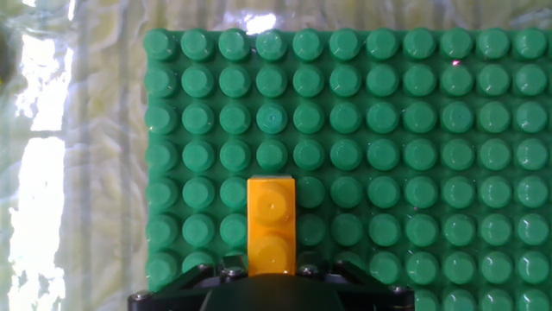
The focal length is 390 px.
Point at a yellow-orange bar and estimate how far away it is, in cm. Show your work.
Location: (271, 190)
Opposite edges: (247, 225), (295, 225)
Size in pixels = 295 - 247 = 48 px
Physical size ≈ 3.1 cm
Distance from the camera = focal length * physical size / size in pixels = 390 * 3.1 / 48 = 25.2 cm
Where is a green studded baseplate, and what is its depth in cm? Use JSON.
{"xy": [398, 116], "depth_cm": 33.0}
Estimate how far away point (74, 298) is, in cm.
38.6
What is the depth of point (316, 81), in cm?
32.8
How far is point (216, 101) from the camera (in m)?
0.337
